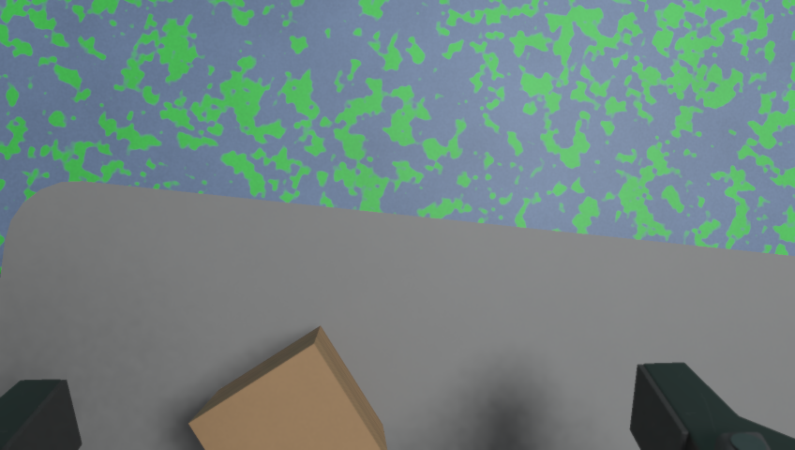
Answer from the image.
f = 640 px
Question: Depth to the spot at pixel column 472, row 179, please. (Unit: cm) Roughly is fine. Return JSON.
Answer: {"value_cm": 17}

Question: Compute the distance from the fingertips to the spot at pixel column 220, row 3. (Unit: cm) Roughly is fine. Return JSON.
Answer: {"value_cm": 11}

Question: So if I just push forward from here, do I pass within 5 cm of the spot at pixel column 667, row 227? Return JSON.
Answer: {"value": false}

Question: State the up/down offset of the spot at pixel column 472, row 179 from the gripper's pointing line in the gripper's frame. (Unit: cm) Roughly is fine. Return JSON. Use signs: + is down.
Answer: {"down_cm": -3}

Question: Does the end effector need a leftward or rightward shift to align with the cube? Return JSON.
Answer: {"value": "left"}

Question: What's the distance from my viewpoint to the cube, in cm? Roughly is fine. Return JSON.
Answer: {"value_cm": 13}

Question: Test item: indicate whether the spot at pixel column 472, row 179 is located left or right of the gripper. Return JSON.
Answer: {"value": "right"}

